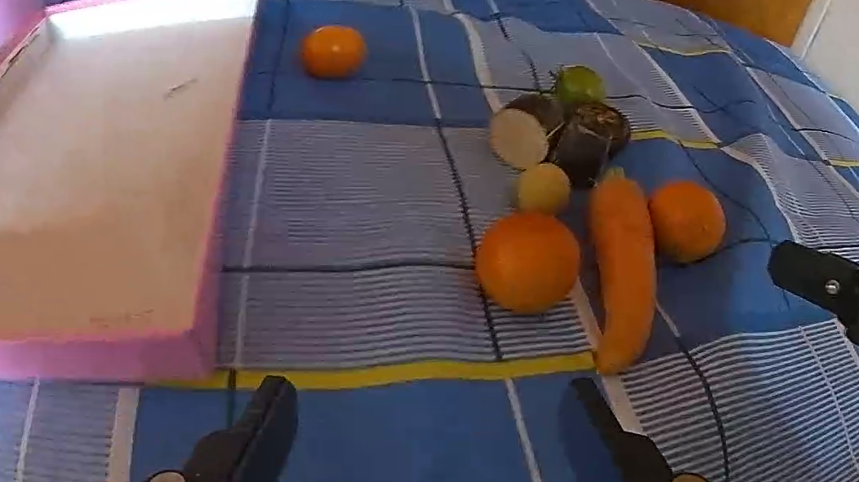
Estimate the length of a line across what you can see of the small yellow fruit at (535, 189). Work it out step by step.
Physical size ≈ 2.6 cm
Opposite edges: (515, 189), (571, 189)
Size in pixels = 571 − 515 = 56 px
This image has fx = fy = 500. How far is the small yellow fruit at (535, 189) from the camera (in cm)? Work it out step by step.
Depth = focal length × physical size / size in pixels = 500 × 2.6 / 56 = 23.2 cm
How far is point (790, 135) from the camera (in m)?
0.366
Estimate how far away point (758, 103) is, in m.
0.362
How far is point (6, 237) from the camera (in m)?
0.169
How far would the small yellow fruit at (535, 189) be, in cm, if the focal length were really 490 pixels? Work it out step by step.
Depth = focal length × physical size / size in pixels = 490 × 2.6 / 56 = 22.8 cm
